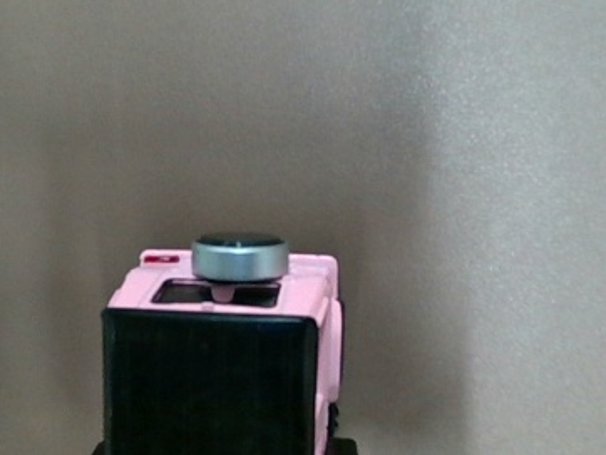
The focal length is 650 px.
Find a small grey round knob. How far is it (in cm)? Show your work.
Position in the image: (223, 255)
Edge pixels: (193, 257), (287, 257)
Apparent size = 287 - 193 = 94 px
Actual size ≈ 1.9 cm
Distance = focal length · actual size / apparent size = 650 · 1.9 / 94 = 13.1 cm
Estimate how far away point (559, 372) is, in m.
0.164
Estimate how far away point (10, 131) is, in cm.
17.4
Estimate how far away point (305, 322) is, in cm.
11.7
